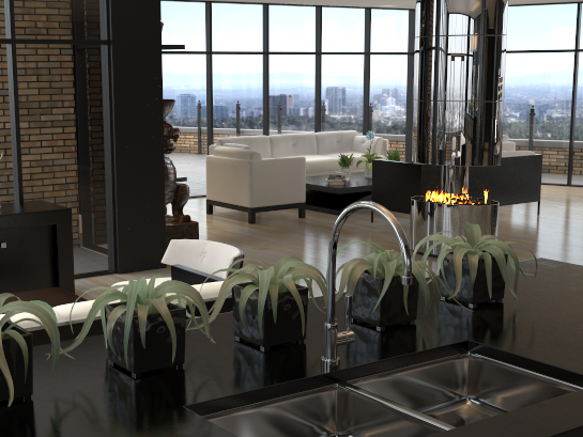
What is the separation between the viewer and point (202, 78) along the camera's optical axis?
13.3 meters

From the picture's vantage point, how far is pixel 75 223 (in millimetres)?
8121

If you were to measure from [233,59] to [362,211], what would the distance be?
10.3 feet

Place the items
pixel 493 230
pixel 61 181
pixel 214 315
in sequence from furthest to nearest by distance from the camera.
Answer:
pixel 493 230 > pixel 61 181 > pixel 214 315

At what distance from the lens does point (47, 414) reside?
1957 millimetres

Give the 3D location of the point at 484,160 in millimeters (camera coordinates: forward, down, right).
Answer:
(8841, -527, 1764)

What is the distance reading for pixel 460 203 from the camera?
9.09 metres

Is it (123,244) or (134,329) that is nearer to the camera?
(134,329)

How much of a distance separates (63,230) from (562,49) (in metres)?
9.69

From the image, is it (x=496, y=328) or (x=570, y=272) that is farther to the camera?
(x=570, y=272)

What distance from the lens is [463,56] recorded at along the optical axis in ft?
28.6

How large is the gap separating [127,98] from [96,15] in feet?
2.45

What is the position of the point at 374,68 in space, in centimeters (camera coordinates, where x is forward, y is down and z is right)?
(1525, -238, 132)

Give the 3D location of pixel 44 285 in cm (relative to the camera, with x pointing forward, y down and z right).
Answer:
(726, 53, -193)

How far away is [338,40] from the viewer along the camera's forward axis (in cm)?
1473

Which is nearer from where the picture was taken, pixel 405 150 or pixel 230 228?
pixel 230 228

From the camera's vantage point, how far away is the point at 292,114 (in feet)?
47.2

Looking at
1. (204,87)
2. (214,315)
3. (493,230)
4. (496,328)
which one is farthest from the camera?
(204,87)

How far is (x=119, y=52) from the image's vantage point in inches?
318

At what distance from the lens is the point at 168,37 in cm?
1292

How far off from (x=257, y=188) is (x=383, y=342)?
8.63 metres

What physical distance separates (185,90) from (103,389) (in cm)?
1134

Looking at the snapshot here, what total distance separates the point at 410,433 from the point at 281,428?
302mm
